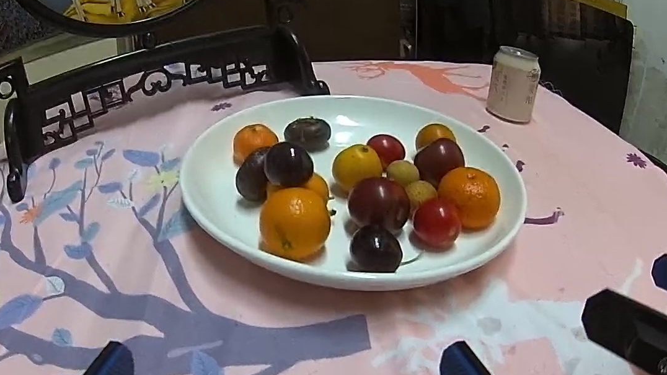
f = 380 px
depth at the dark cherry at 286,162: 0.214 meters
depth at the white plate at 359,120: 0.364 meters
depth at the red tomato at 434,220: 0.217 meters
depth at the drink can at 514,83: 0.379 meters
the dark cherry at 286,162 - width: 0.028 meters
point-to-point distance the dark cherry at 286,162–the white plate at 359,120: 0.182 meters
